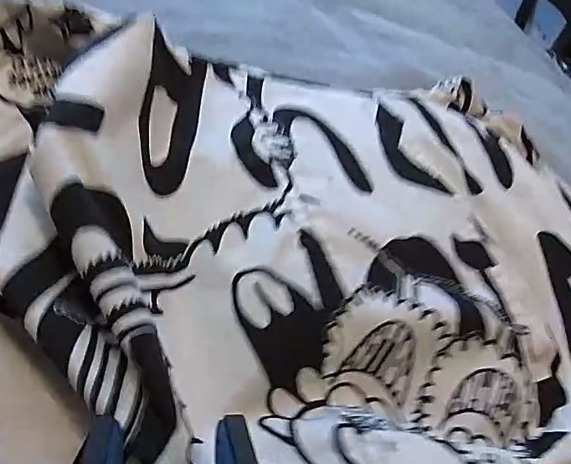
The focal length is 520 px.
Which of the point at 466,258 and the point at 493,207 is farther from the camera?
the point at 493,207

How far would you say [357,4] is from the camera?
18.74 inches

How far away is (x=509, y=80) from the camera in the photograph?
532 mm

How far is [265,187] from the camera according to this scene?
0.662ft

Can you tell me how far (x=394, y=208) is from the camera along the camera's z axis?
21.8cm

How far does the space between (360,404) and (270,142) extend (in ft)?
0.383

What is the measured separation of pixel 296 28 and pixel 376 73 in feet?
0.232

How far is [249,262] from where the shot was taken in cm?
17.5

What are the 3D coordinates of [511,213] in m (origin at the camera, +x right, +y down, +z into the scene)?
(0.122, -0.013, 0.257)

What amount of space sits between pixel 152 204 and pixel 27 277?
2.17 inches

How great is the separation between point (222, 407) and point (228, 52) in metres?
0.250

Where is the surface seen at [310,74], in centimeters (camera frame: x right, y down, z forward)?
(2.0, -10.8, 34.4)

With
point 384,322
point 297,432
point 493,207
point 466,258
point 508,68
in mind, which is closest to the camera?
point 297,432

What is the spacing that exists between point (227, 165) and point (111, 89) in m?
0.055

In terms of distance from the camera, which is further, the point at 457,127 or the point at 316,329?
the point at 457,127

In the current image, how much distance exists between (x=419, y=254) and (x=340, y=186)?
0.141 feet

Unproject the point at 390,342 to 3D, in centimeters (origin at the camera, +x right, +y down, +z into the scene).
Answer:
(3.7, 3.6, 17.2)

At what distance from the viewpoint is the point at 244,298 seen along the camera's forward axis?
166 mm

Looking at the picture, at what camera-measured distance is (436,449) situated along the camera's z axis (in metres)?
0.147

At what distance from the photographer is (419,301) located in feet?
0.610

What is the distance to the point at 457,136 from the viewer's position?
0.953 feet

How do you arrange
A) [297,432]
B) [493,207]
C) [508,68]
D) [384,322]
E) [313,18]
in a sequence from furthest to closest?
[508,68], [313,18], [493,207], [384,322], [297,432]

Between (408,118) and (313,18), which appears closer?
(408,118)
